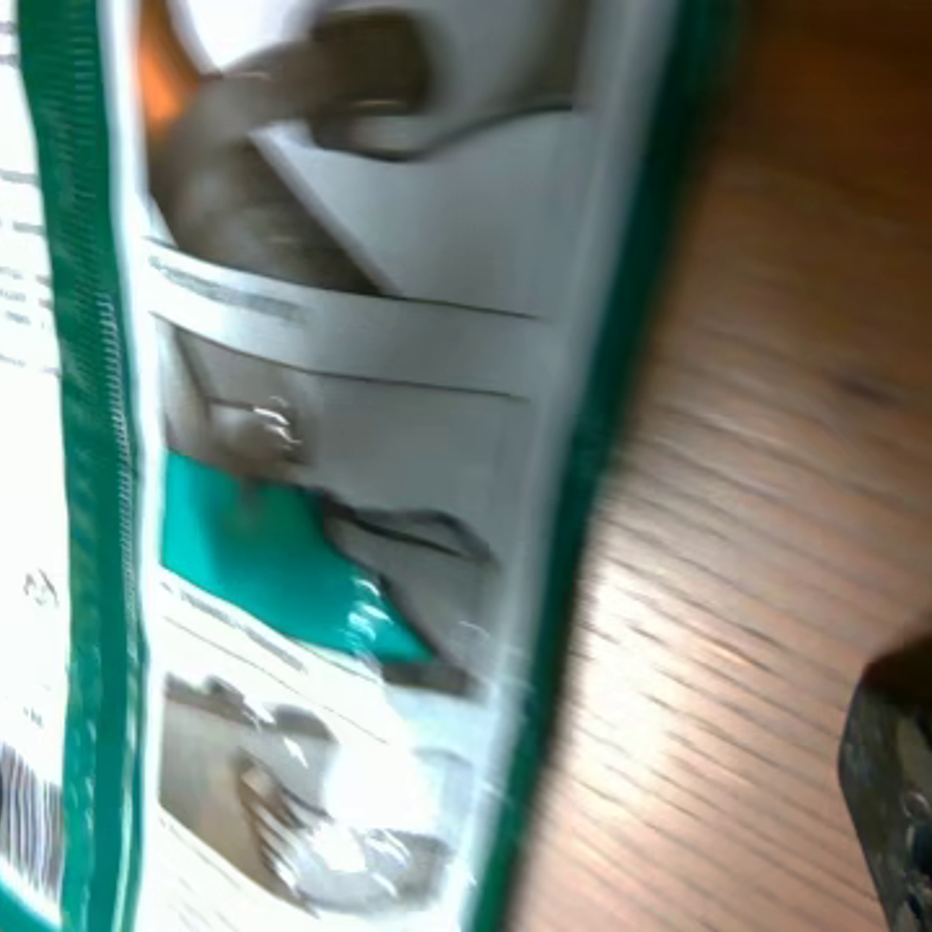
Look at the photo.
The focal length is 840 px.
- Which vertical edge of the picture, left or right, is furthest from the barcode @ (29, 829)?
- Right
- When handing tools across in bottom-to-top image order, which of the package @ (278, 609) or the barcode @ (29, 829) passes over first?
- The barcode
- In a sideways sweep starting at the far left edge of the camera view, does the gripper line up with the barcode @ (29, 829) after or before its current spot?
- Before
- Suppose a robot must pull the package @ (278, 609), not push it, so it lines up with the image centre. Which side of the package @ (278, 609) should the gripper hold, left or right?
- Right
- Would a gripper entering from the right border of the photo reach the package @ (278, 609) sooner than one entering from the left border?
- No
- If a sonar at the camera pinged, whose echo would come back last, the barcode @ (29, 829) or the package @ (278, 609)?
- The barcode
